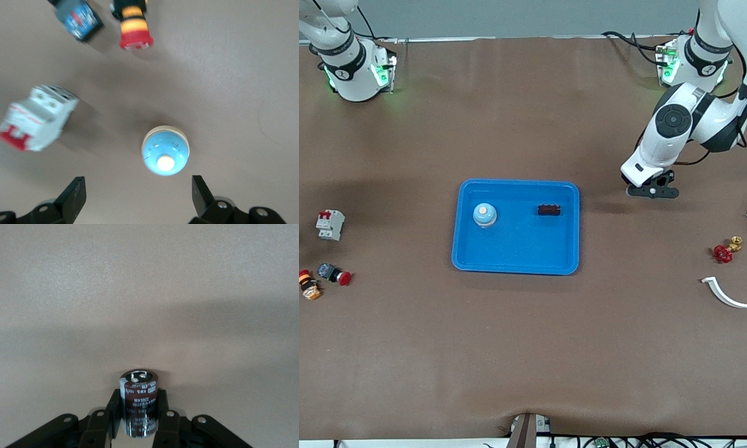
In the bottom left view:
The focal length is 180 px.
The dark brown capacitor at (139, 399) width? Around 0.027 m
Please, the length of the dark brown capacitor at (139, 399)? Around 0.052 m
